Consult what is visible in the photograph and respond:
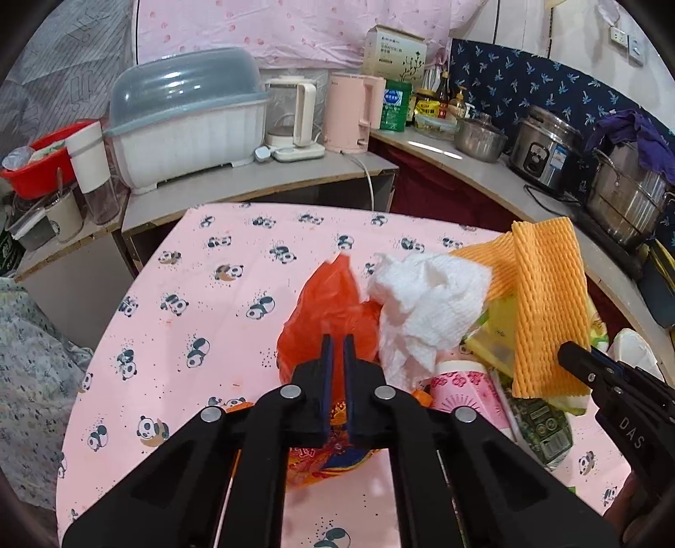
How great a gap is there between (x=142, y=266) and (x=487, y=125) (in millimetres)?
1023

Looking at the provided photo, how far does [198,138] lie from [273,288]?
1.406 feet

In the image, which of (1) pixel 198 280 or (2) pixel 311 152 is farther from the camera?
(2) pixel 311 152

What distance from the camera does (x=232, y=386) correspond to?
0.634ft

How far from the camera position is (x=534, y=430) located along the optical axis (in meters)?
0.132

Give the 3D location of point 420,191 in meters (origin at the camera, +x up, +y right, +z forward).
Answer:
(0.246, 0.246, 0.722)

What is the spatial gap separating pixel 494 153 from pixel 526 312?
76.9 centimetres

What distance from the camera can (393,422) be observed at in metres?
0.066

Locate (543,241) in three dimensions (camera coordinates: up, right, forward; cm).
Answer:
(2.5, 15.9, 15.4)

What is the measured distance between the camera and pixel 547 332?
0.452ft

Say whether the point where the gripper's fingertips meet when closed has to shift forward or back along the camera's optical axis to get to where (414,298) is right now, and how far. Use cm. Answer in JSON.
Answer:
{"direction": "forward", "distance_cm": 3.4}

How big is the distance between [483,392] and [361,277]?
0.609 feet

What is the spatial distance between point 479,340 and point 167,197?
0.593 m

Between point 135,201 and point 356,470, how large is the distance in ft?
2.069

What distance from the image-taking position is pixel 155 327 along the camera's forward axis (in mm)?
222

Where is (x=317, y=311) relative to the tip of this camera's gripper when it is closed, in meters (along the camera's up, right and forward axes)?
(0.015, -0.011, 0.002)

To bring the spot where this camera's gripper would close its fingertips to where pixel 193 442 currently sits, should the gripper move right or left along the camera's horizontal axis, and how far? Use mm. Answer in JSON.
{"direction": "left", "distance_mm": 40}

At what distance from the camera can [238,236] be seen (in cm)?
34.3

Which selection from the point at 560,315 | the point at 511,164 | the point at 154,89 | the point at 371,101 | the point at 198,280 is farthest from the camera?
the point at 511,164

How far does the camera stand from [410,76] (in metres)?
0.657

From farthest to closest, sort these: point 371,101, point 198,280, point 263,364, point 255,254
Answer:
point 371,101, point 255,254, point 198,280, point 263,364

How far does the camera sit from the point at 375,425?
67mm

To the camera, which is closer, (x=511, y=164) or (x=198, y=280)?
(x=198, y=280)

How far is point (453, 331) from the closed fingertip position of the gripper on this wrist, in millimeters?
87

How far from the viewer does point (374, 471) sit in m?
0.151

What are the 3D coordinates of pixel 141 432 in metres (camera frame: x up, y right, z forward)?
(-0.136, -0.169, 0.142)

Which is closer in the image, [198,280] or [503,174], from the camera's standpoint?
[198,280]
